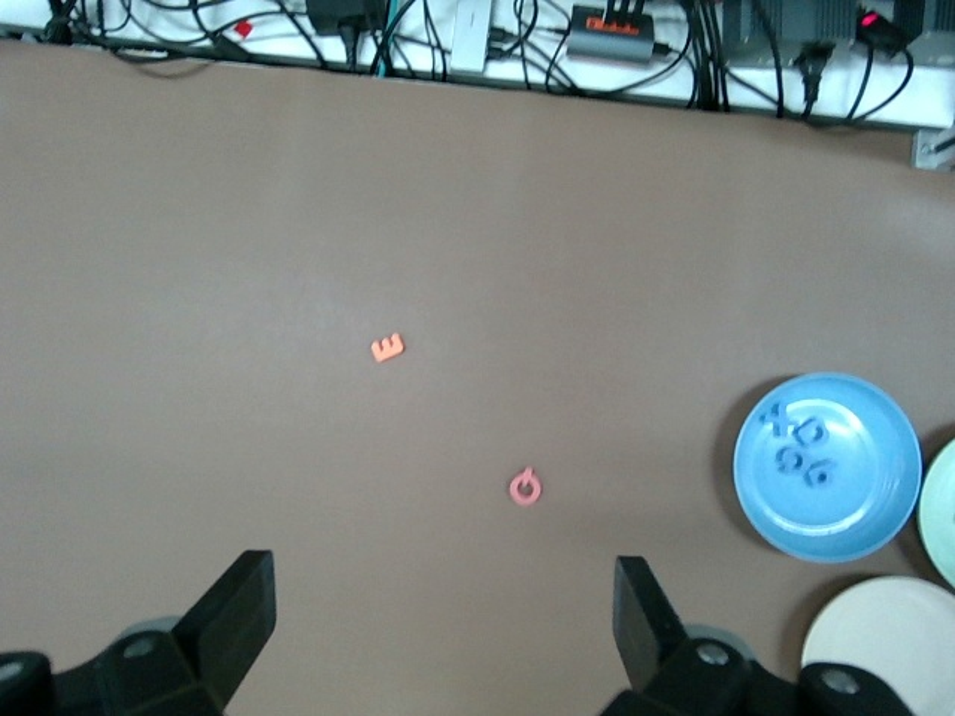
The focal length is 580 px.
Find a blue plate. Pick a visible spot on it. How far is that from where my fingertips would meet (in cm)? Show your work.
Where the fingertips would meet: at (445, 582), depth ≈ 16.4 cm
Blue plate: at (827, 461), depth ≈ 62.4 cm
Ahead = object depth − fingertip depth = 62.4 − 16.4 = 46.0 cm
Right of the fingertips ≈ 38.6 cm
Down from the fingertips ≈ 4.4 cm
Distance = √(ahead² + right² + down²) = √(46.0² + 38.6² + 4.4²) = 60.2 cm
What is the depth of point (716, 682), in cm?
9.7
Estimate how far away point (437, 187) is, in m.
0.65
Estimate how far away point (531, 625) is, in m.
0.63
